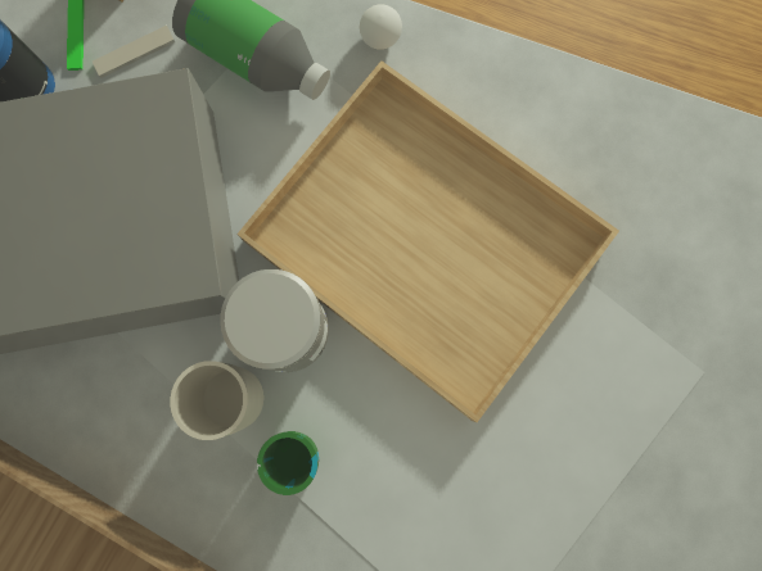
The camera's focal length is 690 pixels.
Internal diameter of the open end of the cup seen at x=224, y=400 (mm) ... 52
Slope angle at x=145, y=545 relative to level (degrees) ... 90
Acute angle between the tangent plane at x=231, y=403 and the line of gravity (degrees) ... 90
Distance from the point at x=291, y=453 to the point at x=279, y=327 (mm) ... 143
